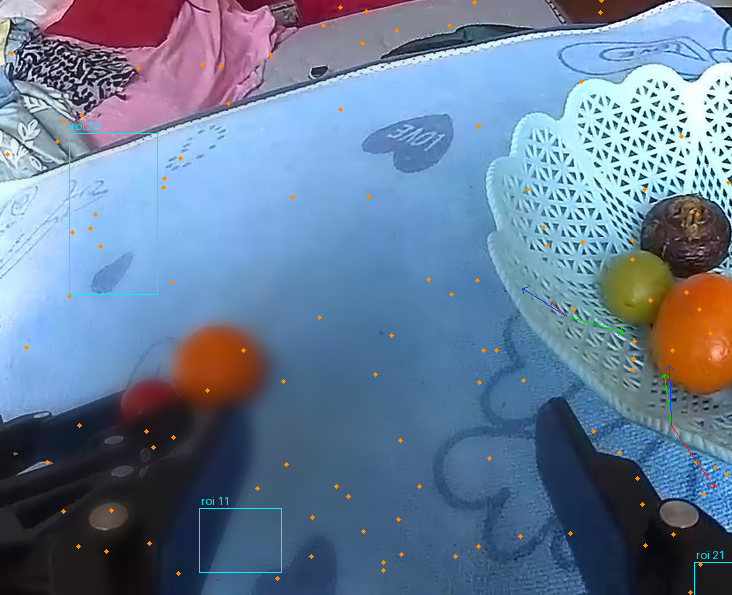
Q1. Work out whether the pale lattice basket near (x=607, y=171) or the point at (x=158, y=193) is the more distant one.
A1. Of the pale lattice basket near (x=607, y=171) and the point at (x=158, y=193), the more distant from the viewpoint is the point at (x=158, y=193).

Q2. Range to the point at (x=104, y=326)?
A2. From the lens, the point at (x=104, y=326) is about 29.7 cm away.

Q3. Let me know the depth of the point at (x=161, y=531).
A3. In this image, the depth of the point at (x=161, y=531) is roughly 7.5 cm.

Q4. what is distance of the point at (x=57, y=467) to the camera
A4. The distance between the lens and the point at (x=57, y=467) is 13.9 cm.

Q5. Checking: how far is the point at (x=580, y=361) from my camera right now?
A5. The point at (x=580, y=361) appears at a camera distance of 12.6 cm.

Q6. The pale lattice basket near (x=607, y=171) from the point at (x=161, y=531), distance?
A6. Measured point to point, the pale lattice basket near (x=607, y=171) and the point at (x=161, y=531) are 22.4 cm apart.

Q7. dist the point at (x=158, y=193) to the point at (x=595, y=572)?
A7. Straight-line distance, the point at (x=158, y=193) to the point at (x=595, y=572): 39.8 cm.

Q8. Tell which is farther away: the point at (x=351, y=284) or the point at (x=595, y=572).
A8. Between the point at (x=595, y=572) and the point at (x=351, y=284), the one that lies farther from the camera is the point at (x=351, y=284).

